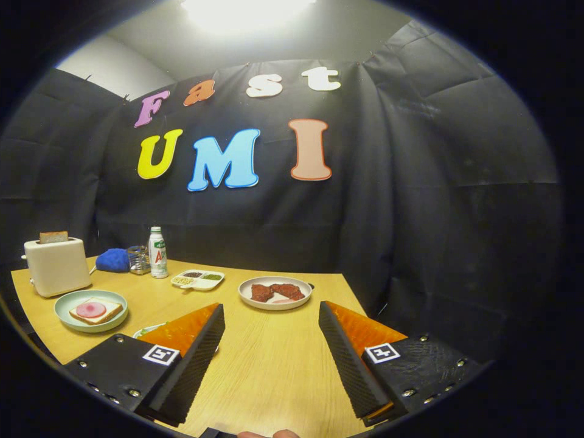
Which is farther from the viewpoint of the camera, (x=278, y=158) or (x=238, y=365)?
(x=278, y=158)

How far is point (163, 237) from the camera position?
0.812 m

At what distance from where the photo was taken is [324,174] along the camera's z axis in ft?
2.454

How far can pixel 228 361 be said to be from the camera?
0.216 m

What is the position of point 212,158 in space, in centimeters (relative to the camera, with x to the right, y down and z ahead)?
(-34.8, -31.6, 80.5)

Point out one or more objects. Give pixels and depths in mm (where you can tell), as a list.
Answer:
- cream toaster (56, 266)
- blue cloth (113, 260): 519 mm
- white plate (301, 300): 449 mm
- small glass jar (137, 260)
- pale green plate (70, 320)
- small divided dish (198, 279): 574 mm

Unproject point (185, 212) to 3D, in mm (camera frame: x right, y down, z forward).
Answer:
(-480, -37, 809)

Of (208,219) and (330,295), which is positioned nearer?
(330,295)

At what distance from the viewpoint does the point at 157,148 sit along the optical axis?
2.767ft

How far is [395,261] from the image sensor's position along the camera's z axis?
682mm

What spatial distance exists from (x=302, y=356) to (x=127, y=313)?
15.21 inches

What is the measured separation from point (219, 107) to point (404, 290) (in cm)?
126.0

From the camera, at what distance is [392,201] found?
2.237 ft

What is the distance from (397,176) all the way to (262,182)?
532mm

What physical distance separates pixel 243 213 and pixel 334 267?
441mm

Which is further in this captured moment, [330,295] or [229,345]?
[330,295]

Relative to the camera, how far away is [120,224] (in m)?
0.832

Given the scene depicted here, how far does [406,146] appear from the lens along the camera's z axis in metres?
0.648
